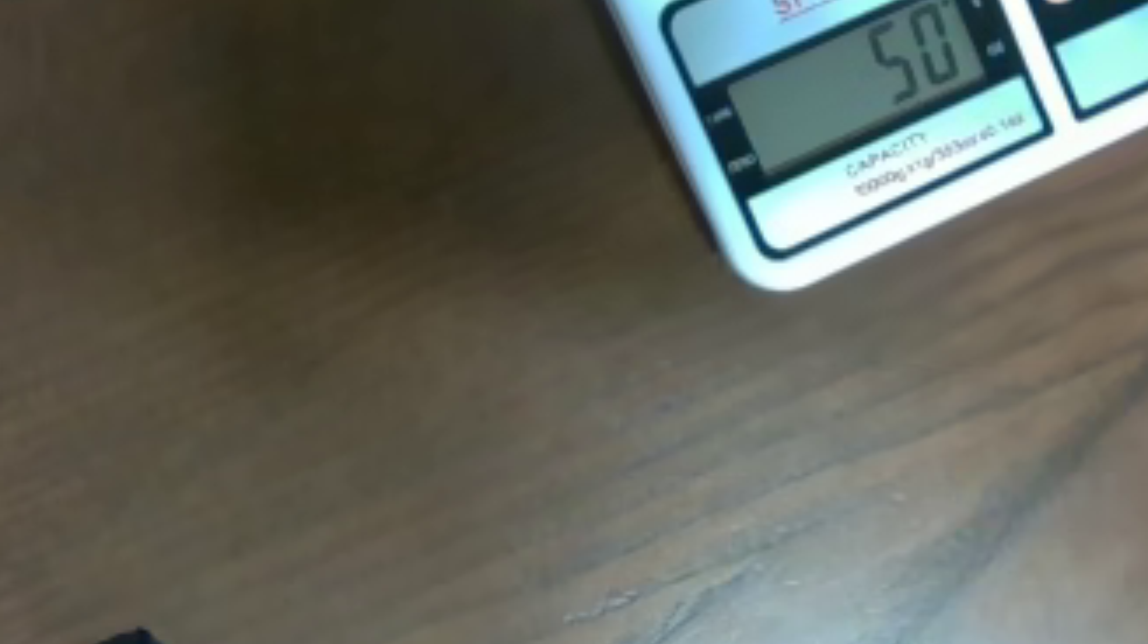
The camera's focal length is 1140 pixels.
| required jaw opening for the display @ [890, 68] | 1.9 cm |
